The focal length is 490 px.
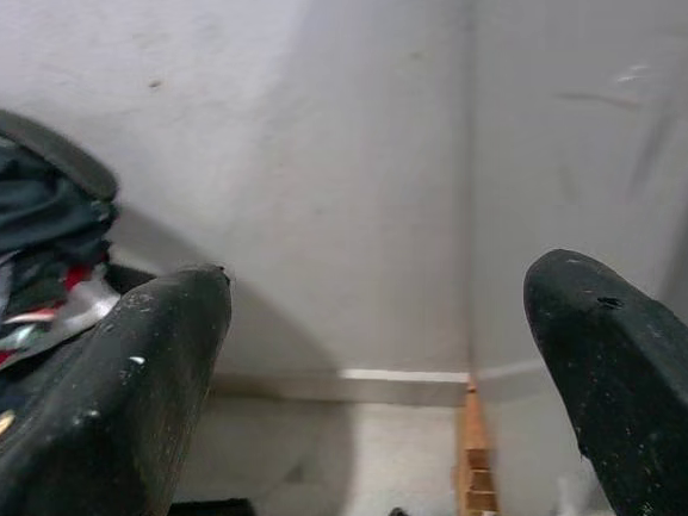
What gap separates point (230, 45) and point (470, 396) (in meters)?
0.62

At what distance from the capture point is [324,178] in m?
0.69

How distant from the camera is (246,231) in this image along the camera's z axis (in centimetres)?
77.6

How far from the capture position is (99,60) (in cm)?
62.2

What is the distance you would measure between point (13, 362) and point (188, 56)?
404 mm

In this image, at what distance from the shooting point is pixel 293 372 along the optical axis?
962 mm

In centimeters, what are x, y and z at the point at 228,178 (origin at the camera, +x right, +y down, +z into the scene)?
(-16.8, -11.6, 71.1)

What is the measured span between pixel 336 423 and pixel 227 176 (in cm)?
52.4

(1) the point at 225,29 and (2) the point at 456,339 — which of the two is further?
(2) the point at 456,339

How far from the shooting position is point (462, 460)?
79.0 centimetres

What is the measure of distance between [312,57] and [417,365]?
1.858ft

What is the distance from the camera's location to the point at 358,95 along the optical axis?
60.2cm

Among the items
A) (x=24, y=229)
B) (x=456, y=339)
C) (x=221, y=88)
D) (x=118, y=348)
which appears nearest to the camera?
(x=118, y=348)

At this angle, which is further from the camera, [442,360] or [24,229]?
[442,360]

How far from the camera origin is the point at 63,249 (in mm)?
543

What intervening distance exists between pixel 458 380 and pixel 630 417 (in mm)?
865

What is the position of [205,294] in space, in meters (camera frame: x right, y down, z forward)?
(-0.025, 0.007, 0.088)

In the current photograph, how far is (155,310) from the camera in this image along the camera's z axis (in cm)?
7.1

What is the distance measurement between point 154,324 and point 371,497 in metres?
0.87

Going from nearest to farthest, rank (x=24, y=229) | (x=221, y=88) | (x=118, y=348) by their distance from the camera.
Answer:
(x=118, y=348)
(x=24, y=229)
(x=221, y=88)

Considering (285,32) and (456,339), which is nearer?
(285,32)

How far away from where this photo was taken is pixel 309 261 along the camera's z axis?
2.616 ft

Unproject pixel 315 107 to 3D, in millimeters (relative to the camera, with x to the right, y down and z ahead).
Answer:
(-37, -191, 621)
